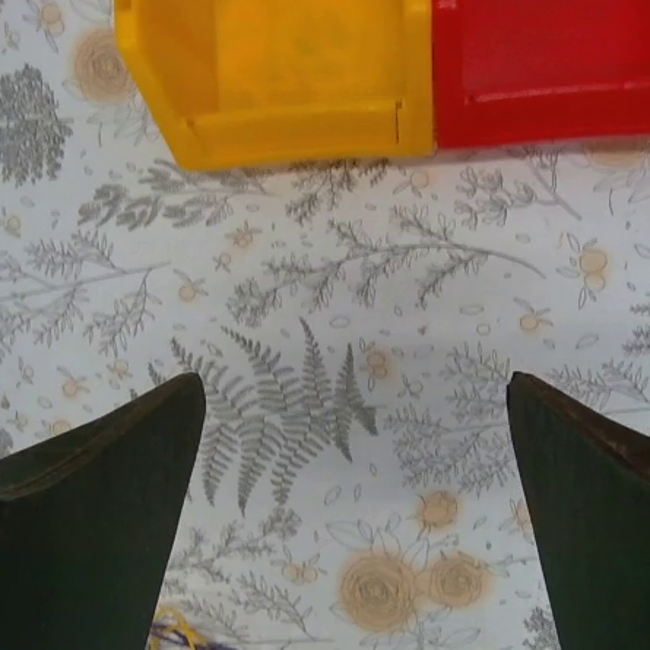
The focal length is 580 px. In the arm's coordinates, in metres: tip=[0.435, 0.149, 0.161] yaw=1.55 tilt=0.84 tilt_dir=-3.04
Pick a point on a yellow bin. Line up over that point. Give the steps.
Yellow bin: pixel (263, 60)
Where the gripper would land: (397, 342)
Offset right in the picture ≈ -0.068 m
Offset up in the picture ≈ 0.143 m
Picture right, in the arm's axes = (cos(yaw), sin(yaw)) = (cos(1.55), sin(1.55)) = (0.021, 1.000)
Picture up, in the arm's axes = (-sin(yaw), cos(yaw)) = (-1.000, 0.021)
Move = offset right × picture right + offset up × picture up = -0.068 × (0.021, 1.000) + 0.143 × (-1.000, 0.021) = (-0.144, -0.065) m
Target = tip + move = (0.435, 0.149) + (-0.144, -0.065) = (0.291, 0.084) m
Length of the move = √((-0.144)² + (-0.065)²) = 0.158 m
Already lined up (within 0.02 m)? 0.158 ≥ 0.02, so no
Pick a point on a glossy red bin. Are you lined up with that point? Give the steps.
Glossy red bin: pixel (555, 46)
Where the gripper would land: (397, 342)
Offset right in the picture ≈ 0.076 m
Offset up in the picture ≈ 0.143 m
Picture right, in the arm's axes = (cos(yaw), sin(yaw)) = (cos(1.55), sin(1.55)) = (0.021, 1.000)
Picture up, in the arm's axes = (-sin(yaw), cos(yaw)) = (-1.000, 0.021)
Move = offset right × picture right + offset up × picture up = 0.076 × (0.021, 1.000) + 0.143 × (-1.000, 0.021) = (-0.141, 0.079) m
Target = tip + move = (0.435, 0.149) + (-0.141, 0.079) = (0.294, 0.228) m
Length of the move = √((-0.141)² + 0.079²) = 0.162 m
Lined up (within 0.02 m)? 0.162 ≥ 0.02, so no
